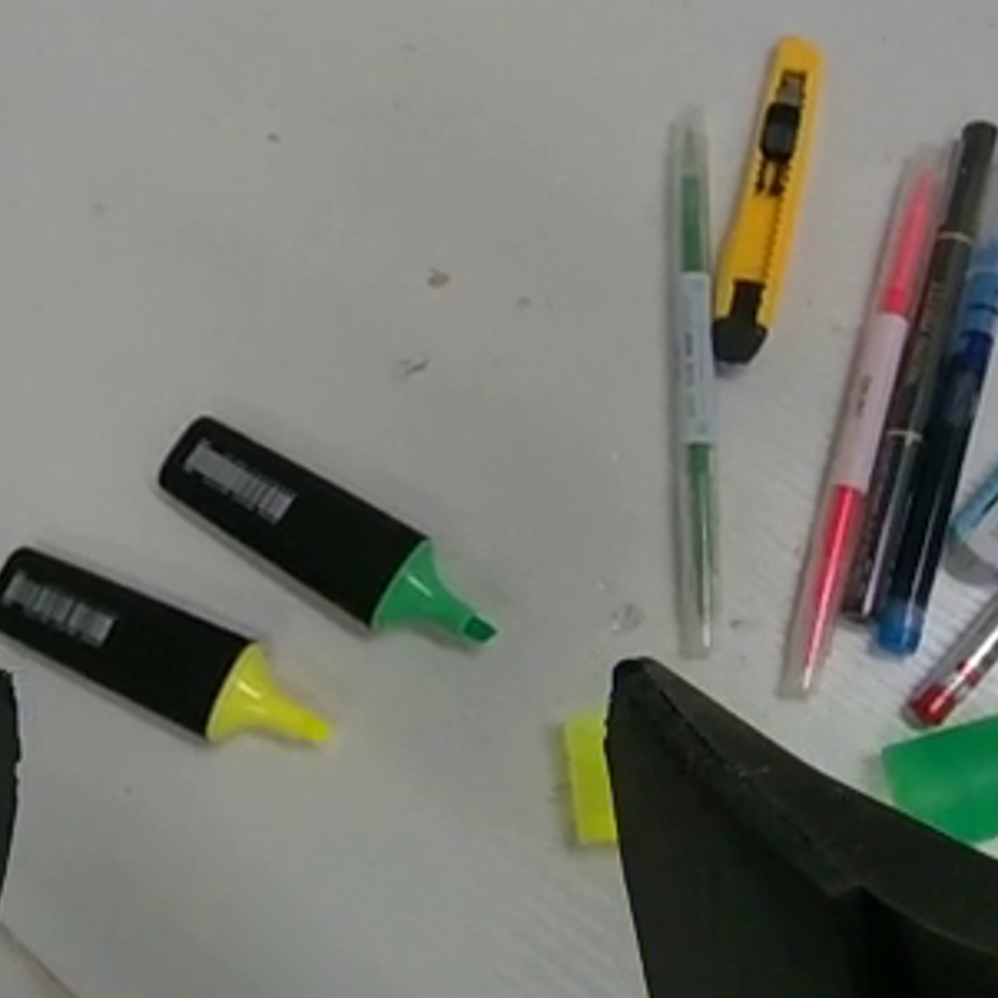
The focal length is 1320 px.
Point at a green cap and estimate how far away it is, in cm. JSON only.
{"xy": [973, 780], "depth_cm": 29.4}
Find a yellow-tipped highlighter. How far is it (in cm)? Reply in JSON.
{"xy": [134, 644], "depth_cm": 33.4}
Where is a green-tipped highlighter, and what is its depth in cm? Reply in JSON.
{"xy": [356, 555], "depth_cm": 33.0}
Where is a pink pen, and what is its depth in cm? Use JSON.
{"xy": [906, 240], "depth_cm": 34.1}
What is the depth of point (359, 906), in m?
0.320
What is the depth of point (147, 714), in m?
0.343
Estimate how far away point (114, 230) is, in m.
0.388
